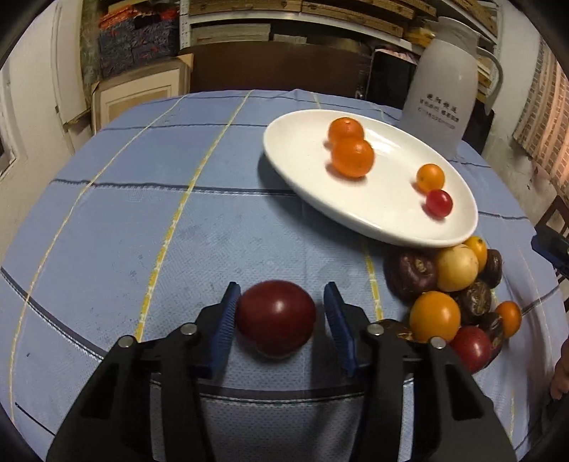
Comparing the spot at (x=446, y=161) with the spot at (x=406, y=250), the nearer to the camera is the spot at (x=406, y=250).
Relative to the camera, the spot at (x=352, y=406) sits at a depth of 92 mm.
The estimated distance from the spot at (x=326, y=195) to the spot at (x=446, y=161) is 210 mm.
